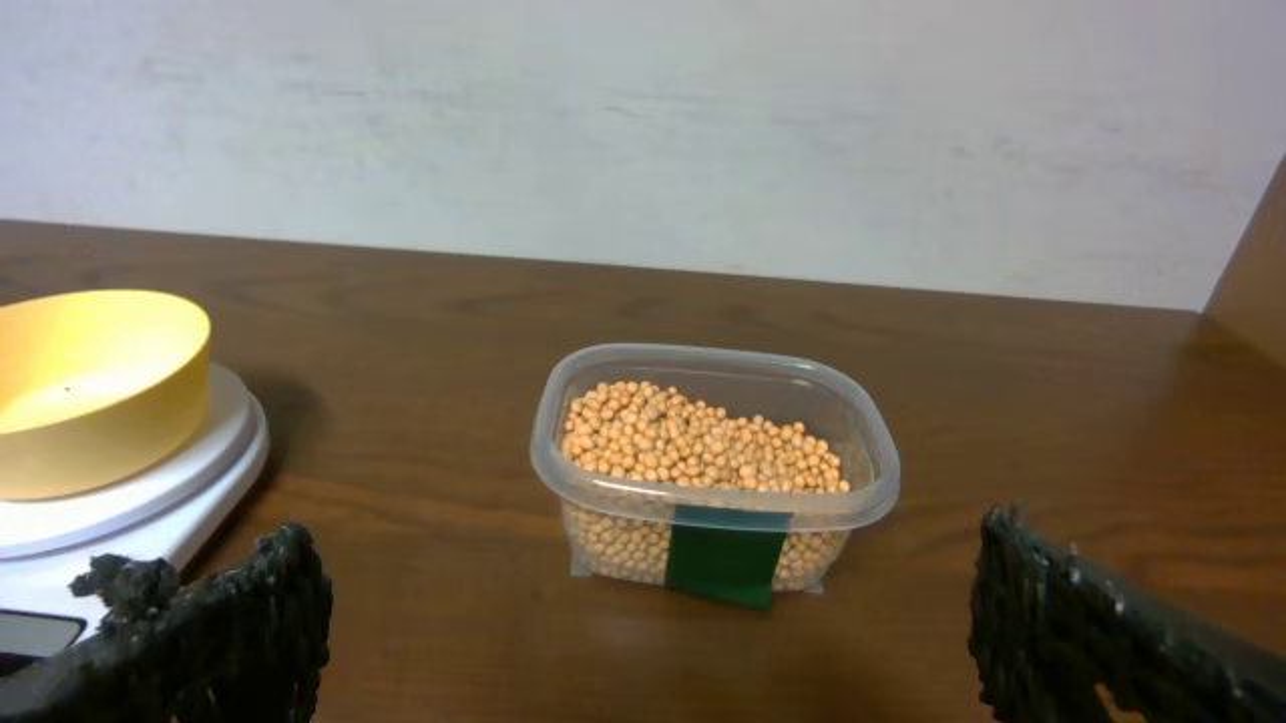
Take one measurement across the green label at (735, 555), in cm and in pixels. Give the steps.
Real span: about 4.5 cm
Endpoints: (671, 546), (778, 562)
Span in pixels = sqrt((778 - 671)^2 + (562 - 546)^2) = 108 px
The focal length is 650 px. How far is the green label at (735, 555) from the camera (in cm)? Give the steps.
Distance = focal length * real span / span in pixels = 650 * 4.5 / 108 = 27.1 cm
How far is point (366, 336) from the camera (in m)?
0.480
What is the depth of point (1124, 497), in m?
0.362
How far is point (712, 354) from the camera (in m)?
0.346
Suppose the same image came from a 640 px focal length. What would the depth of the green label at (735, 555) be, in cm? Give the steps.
Distance = focal length * real span / span in pixels = 640 * 4.5 / 108 = 26.7 cm
